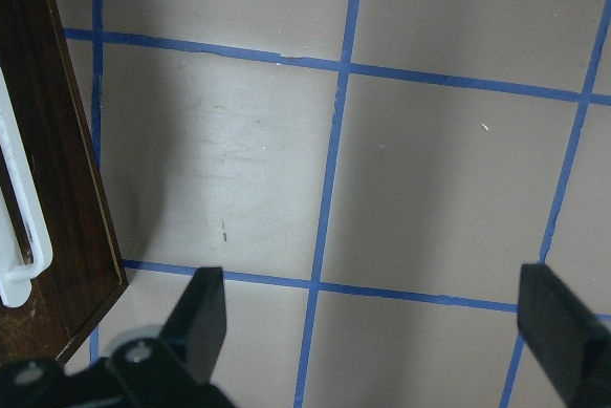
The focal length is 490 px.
How distant is the handle at <14, 275> from the gripper fingertips? Use a full sentence.
Answer: The distance separating the handle at <14, 275> from the fingertips is 0.30 m.
